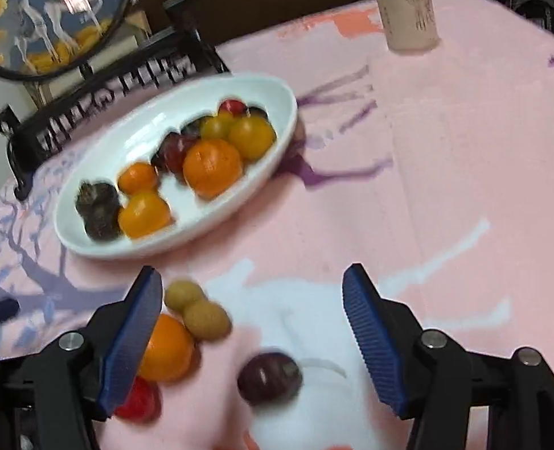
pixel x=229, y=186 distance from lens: 0.256 meters
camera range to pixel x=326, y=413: 0.146 meters
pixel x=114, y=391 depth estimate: 0.069 meters
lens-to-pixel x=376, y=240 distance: 0.201 meters
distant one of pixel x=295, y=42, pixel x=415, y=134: Pixel x=295, y=42
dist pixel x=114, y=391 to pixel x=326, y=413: 0.109 meters
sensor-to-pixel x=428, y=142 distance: 0.237 meters
